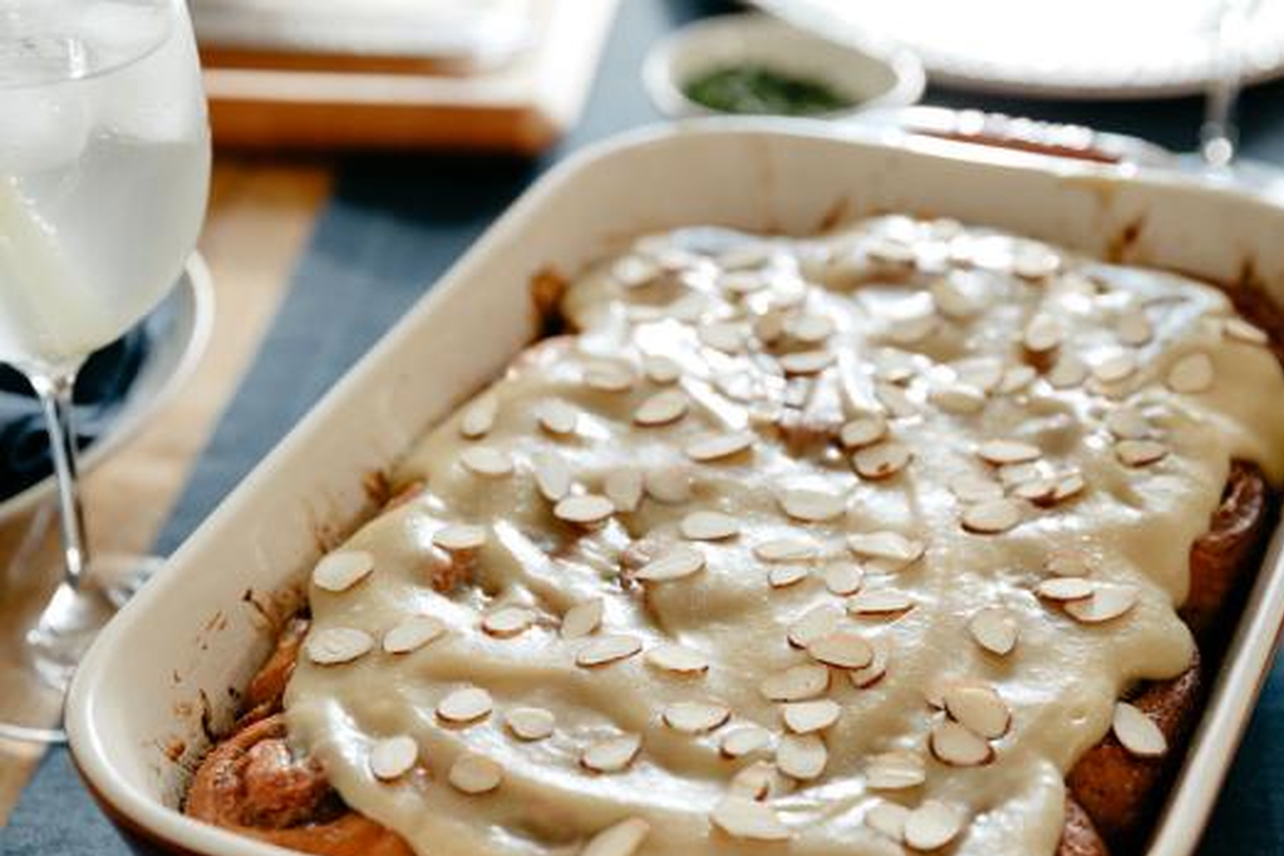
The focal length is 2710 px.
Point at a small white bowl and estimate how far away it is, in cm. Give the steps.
Position in the image: (785, 57)
Opposite edges: (648, 55), (923, 72)
Apparent size = √((923 - 648)² + (72 - 55)²) = 276 px
Physical size ≈ 11.1 cm
Depth = focal length · physical size / apparent size = 2710 · 11.1 / 276 = 109.0 cm
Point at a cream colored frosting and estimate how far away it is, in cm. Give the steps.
Position in the image: (729, 608)
Opposite edges: (338, 785), (1268, 350)
Apparent size = √((1268 - 338)² + (785 - 350)²) = 1027 px
Physical size ≈ 27.8 cm
Depth = focal length · physical size / apparent size = 2710 · 27.8 / 1027 = 73.4 cm
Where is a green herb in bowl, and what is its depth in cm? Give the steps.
Position in the image: (763, 92)
Opposite edges: (685, 87), (852, 102)
Apparent size = √((852 - 685)² + (102 - 87)²) = 168 px
Physical size ≈ 6.7 cm
Depth = focal length · physical size / apparent size = 2710 · 6.7 / 168 = 108.1 cm
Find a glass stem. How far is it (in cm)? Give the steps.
Position in the image: (65, 463)
Opposite edges: (52, 370), (77, 586)
Apparent size = √((77 - 52)² + (586 - 370)²) = 217 px
Physical size ≈ 6.4 cm
Depth = focal length · physical size / apparent size = 2710 · 6.4 / 217 = 79.9 cm
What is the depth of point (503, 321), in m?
0.845
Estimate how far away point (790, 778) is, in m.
0.671
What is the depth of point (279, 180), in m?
1.069
